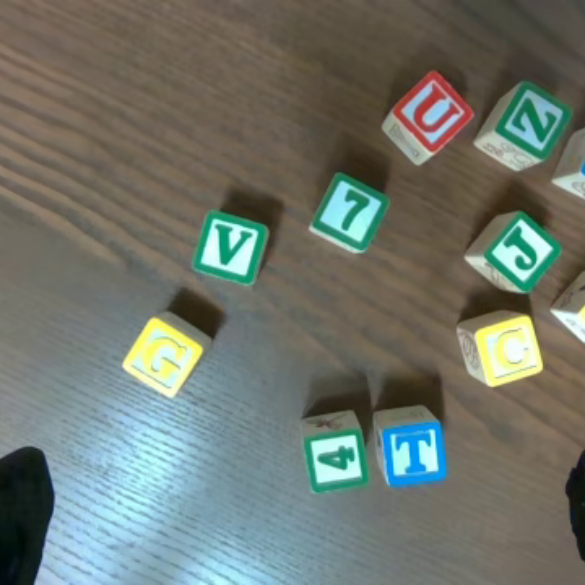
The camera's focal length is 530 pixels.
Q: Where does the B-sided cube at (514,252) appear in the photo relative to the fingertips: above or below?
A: In the photo, the B-sided cube at (514,252) is above the fingertips.
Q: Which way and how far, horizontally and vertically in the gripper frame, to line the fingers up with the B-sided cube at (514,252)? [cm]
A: Move 10.3 cm to the right and 2.4 cm down.
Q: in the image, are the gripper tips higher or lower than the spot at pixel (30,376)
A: The gripper tips are lower in the image.
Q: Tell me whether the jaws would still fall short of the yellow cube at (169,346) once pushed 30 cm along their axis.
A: No
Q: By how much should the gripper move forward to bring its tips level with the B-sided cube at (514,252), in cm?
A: Approximately 17.1 cm.
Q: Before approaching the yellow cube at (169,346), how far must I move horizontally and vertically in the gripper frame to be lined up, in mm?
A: In the end effector's frame, pointing the fingers straight at the yellow cube at (169,346) calls for a shift of 66 mm to the left and 64 mm down.
